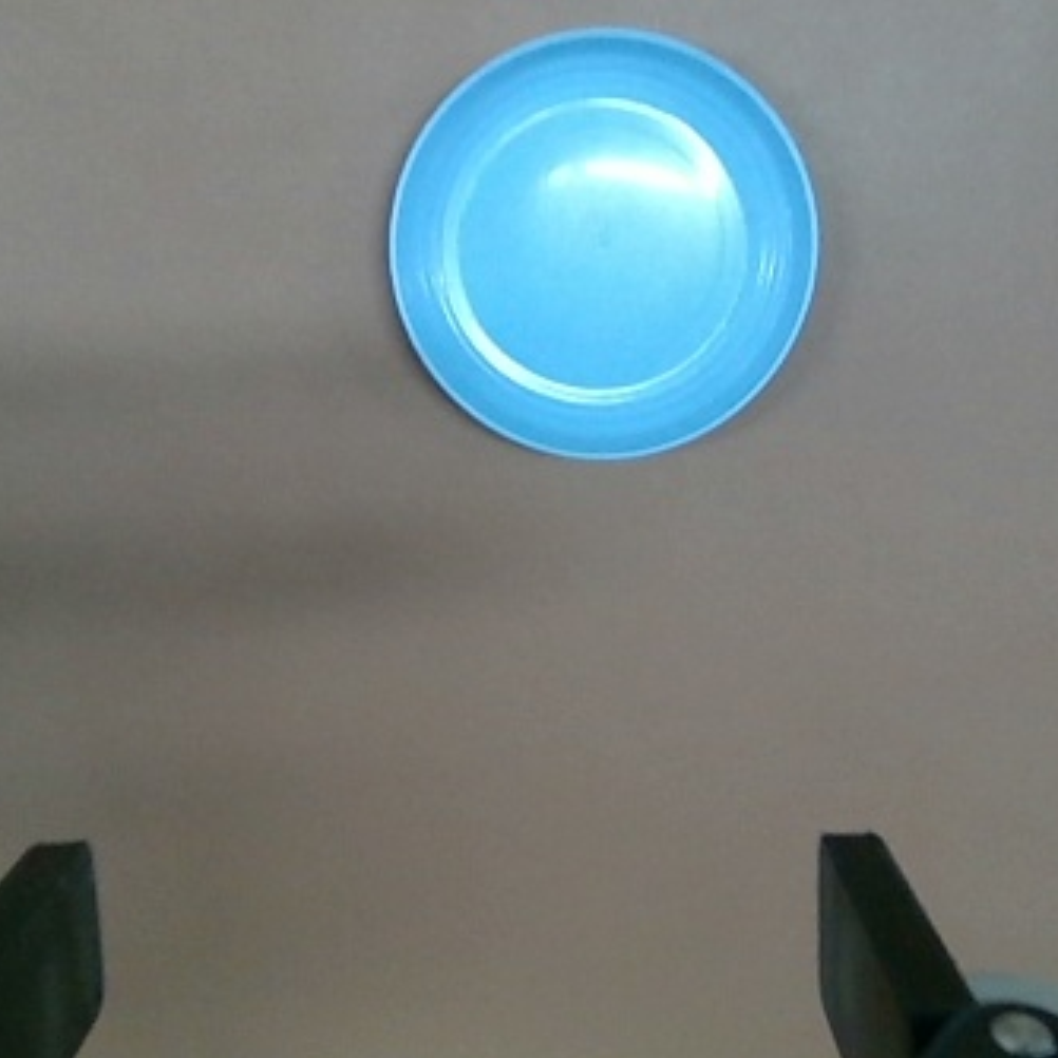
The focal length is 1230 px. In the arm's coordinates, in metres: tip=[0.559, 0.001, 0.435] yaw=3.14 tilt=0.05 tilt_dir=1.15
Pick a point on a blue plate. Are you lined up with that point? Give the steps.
Blue plate: pixel (603, 242)
Going straight down, the gripper lands at: (529, 385)
Gap right in the image ≈ 0.036 m
Gap up in the image ≈ 0.068 m
Image right, in the arm's axes = (cos(yaw), sin(yaw)) = (cos(3.14), sin(3.14)) = (-1.000, 0.002)
Image up, in the arm's axes = (-sin(yaw), cos(yaw)) = (-0.002, -1.000)
Move = gap right × image right + gap up × image up = 0.036 × (-1.000, 0.002) + 0.068 × (-0.002, -1.000) = (-0.036, -0.068) m
New position = tip + move = (0.559, 0.001) + (-0.036, -0.068) = (0.523, -0.067) m
Length of the move = √((-0.036)² + (-0.068)²) = 0.077 m
Lined up (within 0.02 m)? 0.077 ≥ 0.02, so no
